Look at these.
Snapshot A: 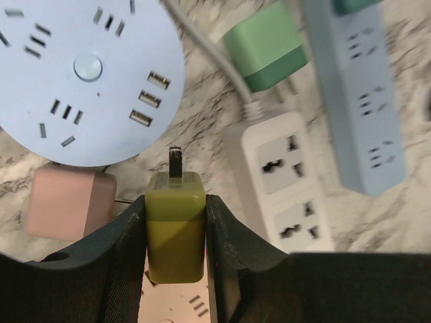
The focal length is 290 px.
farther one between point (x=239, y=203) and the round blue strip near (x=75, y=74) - Point (x=239, y=203)
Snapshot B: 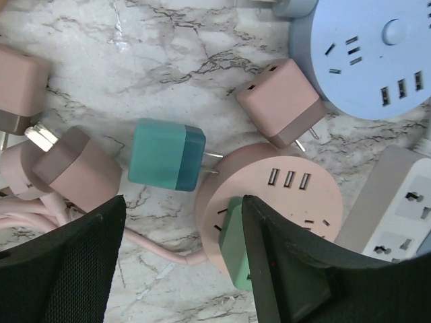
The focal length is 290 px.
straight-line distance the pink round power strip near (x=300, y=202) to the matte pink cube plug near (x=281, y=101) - 74 millimeters
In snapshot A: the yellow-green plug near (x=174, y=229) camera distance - 127 millimeters
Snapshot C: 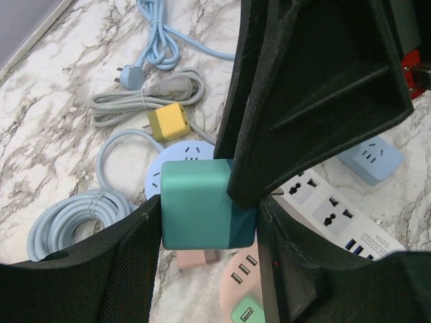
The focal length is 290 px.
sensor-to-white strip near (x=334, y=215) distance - 312 millimeters
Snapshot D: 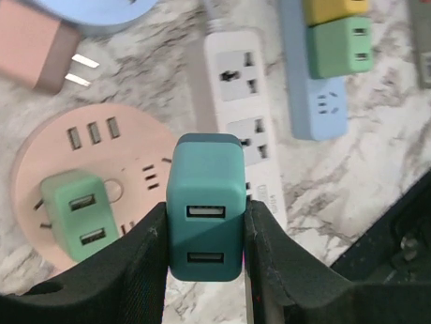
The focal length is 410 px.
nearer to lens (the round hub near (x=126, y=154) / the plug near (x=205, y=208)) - The plug
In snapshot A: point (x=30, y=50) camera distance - 140 millimeters
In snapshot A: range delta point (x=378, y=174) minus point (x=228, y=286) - 163 millimeters
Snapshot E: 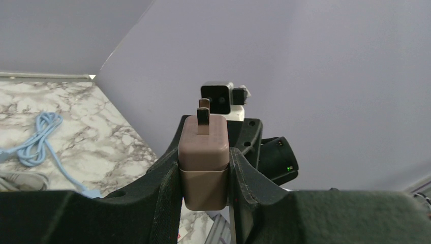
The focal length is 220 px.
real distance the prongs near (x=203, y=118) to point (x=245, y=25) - 685 millimeters
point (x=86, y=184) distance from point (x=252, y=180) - 579 millimeters
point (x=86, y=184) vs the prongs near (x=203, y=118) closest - The prongs near (x=203, y=118)
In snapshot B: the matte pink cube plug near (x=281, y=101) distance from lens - 187 millimeters
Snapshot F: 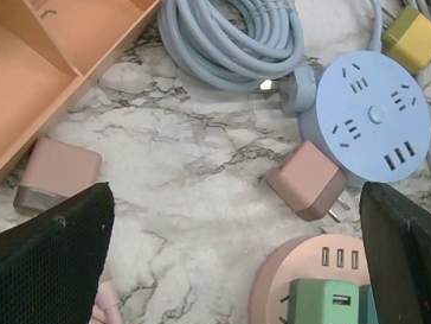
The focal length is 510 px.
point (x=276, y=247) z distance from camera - 375 millimeters
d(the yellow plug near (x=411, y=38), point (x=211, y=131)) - 192 millimeters
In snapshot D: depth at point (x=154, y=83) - 294 millimeters
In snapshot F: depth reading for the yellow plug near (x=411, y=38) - 417 millimeters
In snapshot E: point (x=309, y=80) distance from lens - 699 millimeters
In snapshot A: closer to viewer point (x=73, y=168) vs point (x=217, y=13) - Point (x=73, y=168)
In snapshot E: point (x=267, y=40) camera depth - 709 millimeters
